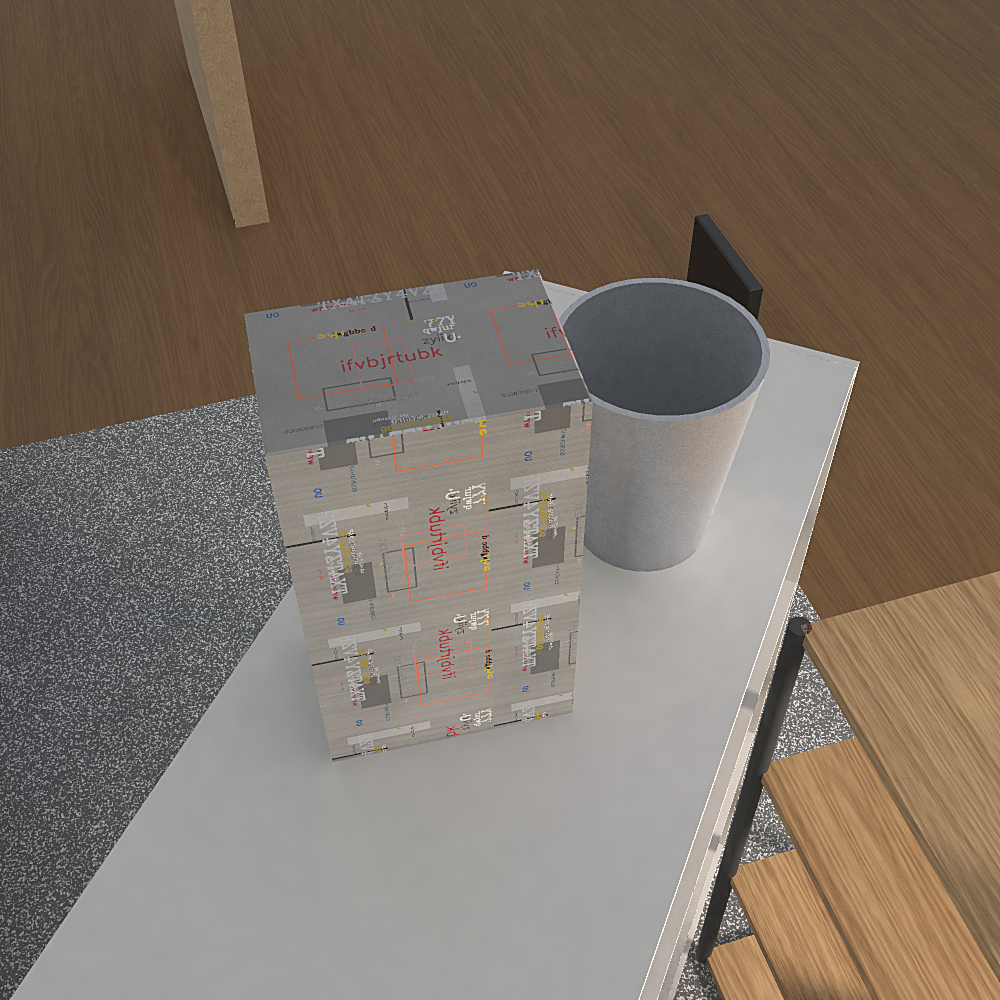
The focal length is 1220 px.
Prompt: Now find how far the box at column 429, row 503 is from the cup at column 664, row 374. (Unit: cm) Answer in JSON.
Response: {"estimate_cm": 19.1}

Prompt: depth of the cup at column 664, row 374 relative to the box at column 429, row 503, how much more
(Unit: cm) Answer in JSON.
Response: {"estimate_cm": 15.7}

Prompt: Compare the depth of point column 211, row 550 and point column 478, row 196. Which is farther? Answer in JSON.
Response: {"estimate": "point column 478, row 196"}

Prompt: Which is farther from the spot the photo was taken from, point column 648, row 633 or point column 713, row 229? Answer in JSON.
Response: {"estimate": "point column 713, row 229"}

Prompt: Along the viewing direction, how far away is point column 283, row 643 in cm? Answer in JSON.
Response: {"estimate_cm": 51.2}

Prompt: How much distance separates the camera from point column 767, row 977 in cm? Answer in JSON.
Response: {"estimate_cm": 94.4}

